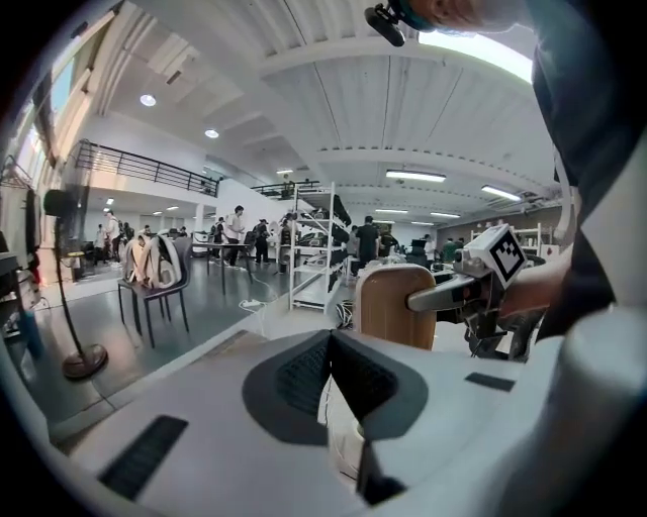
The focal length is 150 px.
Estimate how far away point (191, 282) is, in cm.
217.5
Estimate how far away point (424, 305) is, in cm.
18.5
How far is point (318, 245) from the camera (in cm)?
231.9
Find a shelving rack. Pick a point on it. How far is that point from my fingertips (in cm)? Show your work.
Where the fingertips would meet: at (336, 326), depth ≈ 11.0 cm
Shelving rack: at (310, 293), depth ≈ 269.3 cm
Forward = object depth − fingertip depth = 269.3 − 11.0 = 258.3 cm
Right of the fingertips ≈ -28.9 cm
Down from the fingertips ≈ 61.7 cm
Straight-line distance = √(forward² + right² + down²) = √(258.3² + (-28.9)² + 61.7²) = 267.1 cm
